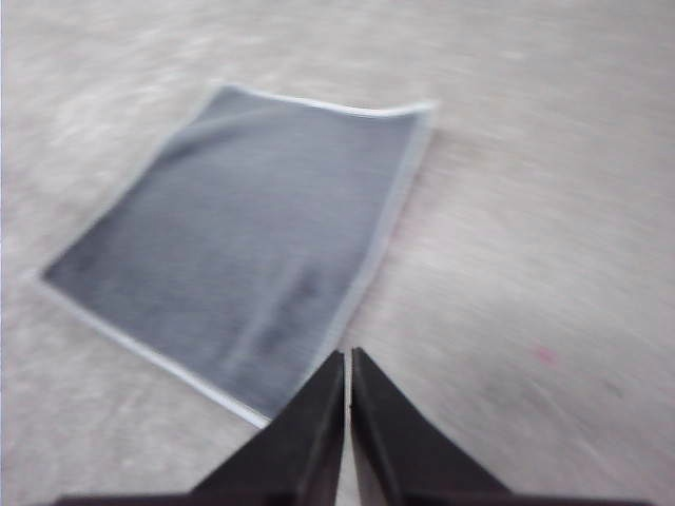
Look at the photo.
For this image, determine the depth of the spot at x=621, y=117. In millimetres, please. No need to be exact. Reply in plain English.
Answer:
Looks like 360 mm.
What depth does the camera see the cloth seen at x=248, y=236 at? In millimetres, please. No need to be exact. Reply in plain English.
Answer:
Looks like 353 mm.
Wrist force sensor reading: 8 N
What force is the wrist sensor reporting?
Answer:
8 N
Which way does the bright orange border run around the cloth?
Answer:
The border around the cloth is pale, not bright orange.
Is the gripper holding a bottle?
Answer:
No, there is no bottle in the gripper.
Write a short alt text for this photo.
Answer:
Gripper above a mottled surface with a flat cloth
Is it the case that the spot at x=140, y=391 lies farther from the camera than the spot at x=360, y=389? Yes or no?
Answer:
Yes
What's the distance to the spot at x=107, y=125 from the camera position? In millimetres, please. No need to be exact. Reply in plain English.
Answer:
Its depth is about 452 mm.
